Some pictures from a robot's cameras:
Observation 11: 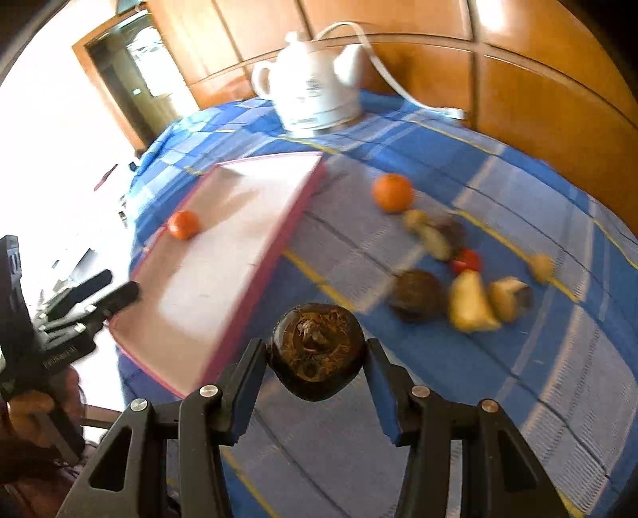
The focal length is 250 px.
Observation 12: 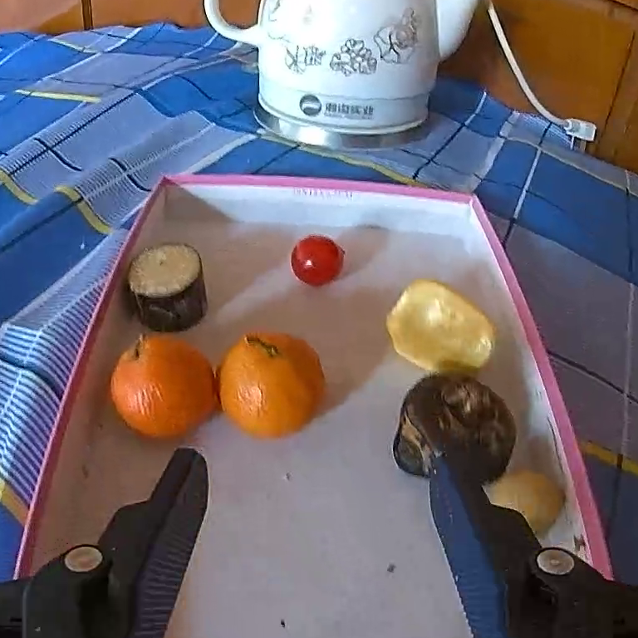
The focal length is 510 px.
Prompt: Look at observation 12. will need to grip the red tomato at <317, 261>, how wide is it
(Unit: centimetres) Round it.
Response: approximately 3 centimeters

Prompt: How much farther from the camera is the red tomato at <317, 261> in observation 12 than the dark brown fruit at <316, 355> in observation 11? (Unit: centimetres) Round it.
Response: 14 centimeters

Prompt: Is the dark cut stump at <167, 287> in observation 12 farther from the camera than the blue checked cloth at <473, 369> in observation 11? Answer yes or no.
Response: yes

